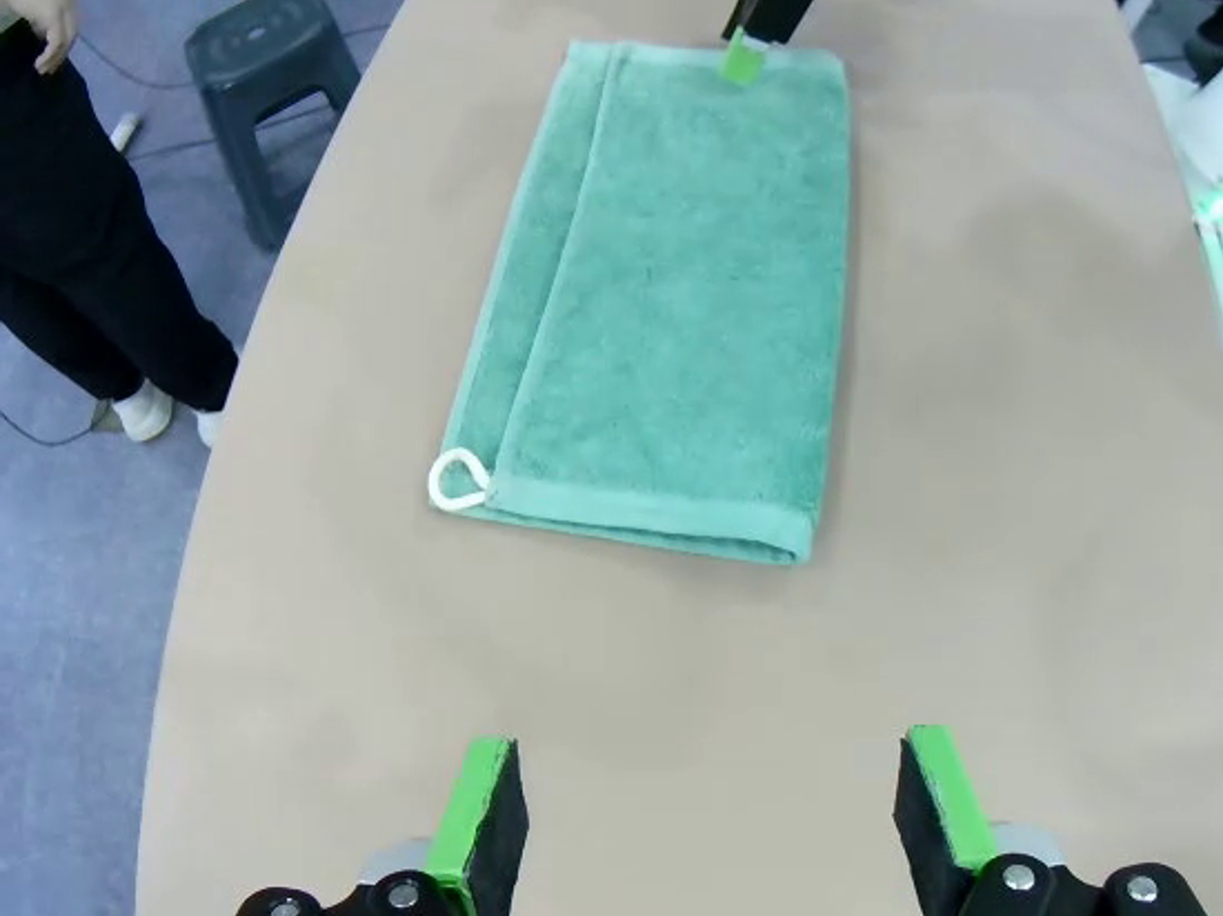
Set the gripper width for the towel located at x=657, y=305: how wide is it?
roughly 19.1 centimeters
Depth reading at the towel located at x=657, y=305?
About 41.5 centimeters.
